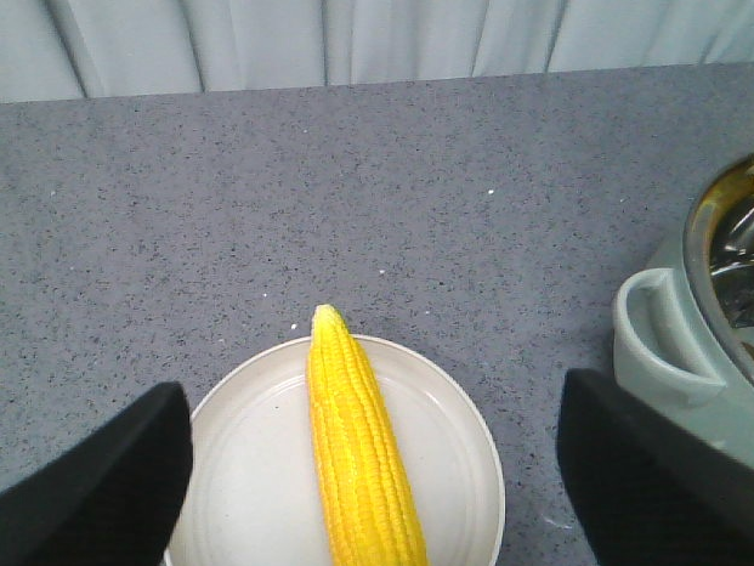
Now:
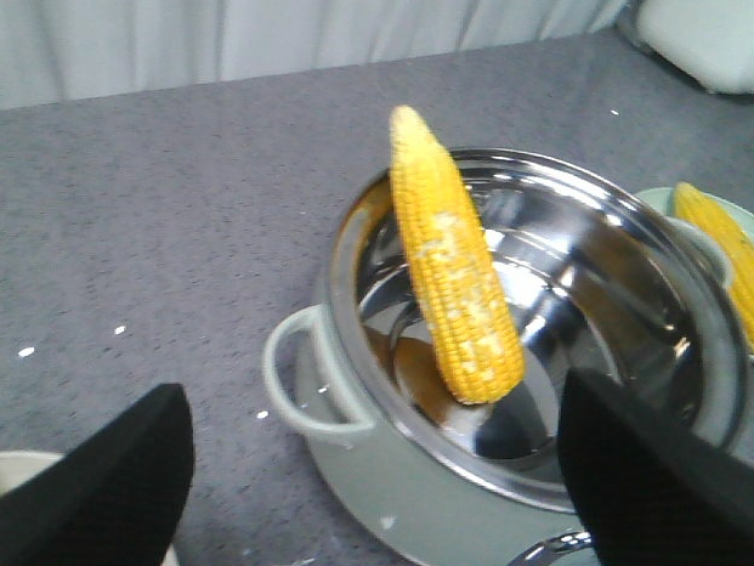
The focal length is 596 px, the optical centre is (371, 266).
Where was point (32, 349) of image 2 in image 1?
[385, 273]
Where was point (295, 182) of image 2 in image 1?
[617, 169]
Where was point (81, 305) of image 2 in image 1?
[423, 246]
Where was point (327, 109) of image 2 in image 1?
[655, 104]
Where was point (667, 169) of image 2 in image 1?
out of view
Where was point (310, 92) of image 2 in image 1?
[638, 87]
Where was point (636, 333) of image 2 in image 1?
out of view
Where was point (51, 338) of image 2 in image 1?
[399, 267]
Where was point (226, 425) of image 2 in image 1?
[537, 370]
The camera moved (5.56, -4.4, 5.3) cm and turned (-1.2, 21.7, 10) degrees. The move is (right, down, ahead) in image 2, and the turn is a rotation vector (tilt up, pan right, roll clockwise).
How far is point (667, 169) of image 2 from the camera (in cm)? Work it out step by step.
Match in image 1: out of view, so can't triangulate
Estimated depth ~ 65.4 cm
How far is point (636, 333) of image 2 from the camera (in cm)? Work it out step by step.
Match in image 1: out of view, so can't triangulate
Estimated depth ~ 38.5 cm
